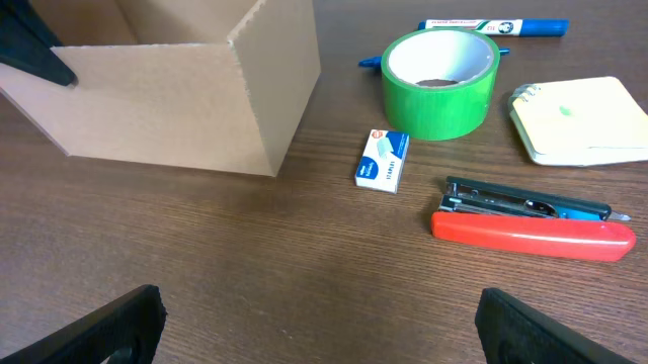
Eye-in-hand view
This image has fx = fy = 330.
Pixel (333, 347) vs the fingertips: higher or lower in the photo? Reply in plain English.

Pixel (333, 347) is lower in the photo.

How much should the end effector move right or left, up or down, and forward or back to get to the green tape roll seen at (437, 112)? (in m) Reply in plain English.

The displacement from the fingertips to the green tape roll in the end-effector frame is 0.089 m right, 0.014 m up and 0.180 m forward.

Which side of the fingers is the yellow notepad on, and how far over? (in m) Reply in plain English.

Taken left-right from the claw, the yellow notepad is located 0.188 m right.

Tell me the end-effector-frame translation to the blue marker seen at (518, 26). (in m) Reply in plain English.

In the end effector's own frame, reaching the blue marker seen at (518, 26) takes a move of 0.196 m right, 0.077 m up and 0.290 m forward.

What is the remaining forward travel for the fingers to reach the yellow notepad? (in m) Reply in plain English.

Along the gripper's pointing direction, the yellow notepad lies ahead of the fingertips by 0.165 m.

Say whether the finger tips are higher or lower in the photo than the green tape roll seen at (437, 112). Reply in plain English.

In the photo, the finger tips appear lower than the green tape roll seen at (437, 112).

